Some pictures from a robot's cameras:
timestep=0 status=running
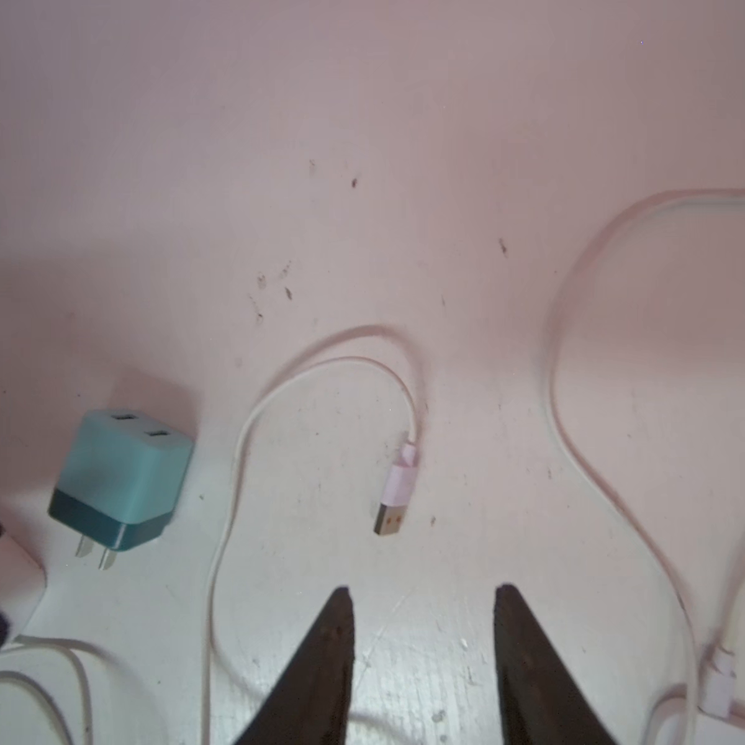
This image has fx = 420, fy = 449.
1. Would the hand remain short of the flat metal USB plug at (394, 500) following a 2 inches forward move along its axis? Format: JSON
{"value": true}
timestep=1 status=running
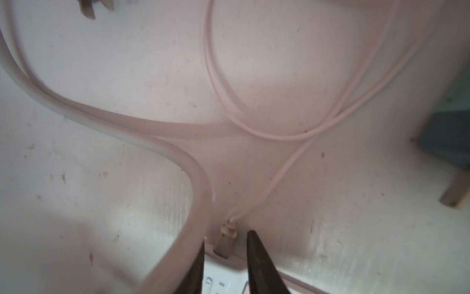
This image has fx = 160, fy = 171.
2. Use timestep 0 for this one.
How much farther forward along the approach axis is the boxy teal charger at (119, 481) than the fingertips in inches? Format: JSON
{"value_in": 2.9}
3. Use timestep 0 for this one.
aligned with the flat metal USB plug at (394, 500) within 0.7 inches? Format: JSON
{"value": false}
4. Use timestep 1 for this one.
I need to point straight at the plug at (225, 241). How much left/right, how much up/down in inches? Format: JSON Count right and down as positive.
{"right_in": -0.1, "down_in": 0.1}
